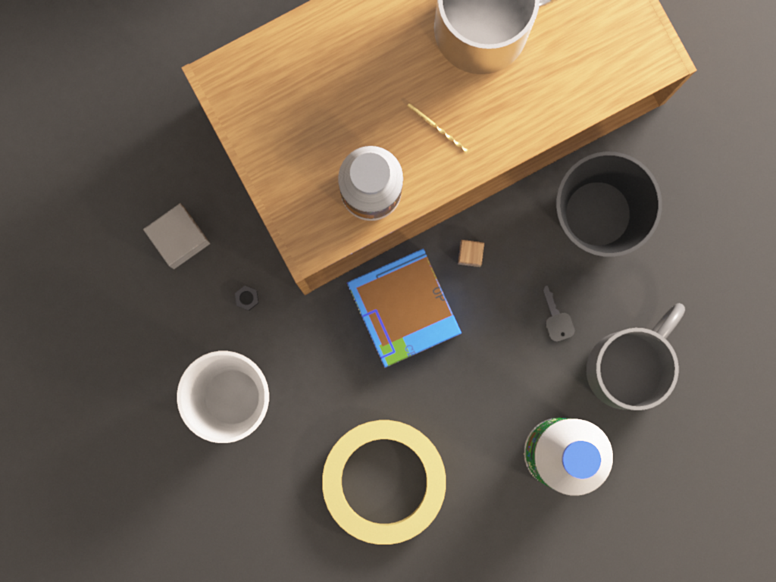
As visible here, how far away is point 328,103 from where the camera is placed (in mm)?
1488

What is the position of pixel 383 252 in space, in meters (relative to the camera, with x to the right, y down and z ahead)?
(-0.004, -0.034, 1.650)

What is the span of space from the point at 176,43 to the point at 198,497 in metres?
0.407

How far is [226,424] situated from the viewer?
5.339 feet

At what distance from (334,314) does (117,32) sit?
1.051 feet

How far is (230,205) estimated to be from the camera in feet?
5.421

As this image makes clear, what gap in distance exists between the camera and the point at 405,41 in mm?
1491

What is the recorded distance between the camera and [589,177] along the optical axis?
5.350ft

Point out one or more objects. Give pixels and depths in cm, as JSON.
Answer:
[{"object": "box", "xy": [404, 308], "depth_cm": 161.8}, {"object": "cup", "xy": [223, 396], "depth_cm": 163.8}]

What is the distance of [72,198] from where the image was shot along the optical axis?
65.04 inches

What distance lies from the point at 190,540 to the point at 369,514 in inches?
6.29

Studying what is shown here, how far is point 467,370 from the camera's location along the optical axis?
1.644 metres

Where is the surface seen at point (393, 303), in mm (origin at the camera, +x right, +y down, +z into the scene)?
(5, 11, 1619)

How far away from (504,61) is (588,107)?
86mm

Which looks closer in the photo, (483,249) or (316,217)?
(316,217)

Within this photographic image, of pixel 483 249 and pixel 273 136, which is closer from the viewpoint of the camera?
pixel 273 136

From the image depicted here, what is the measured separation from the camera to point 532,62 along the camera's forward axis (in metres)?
1.491
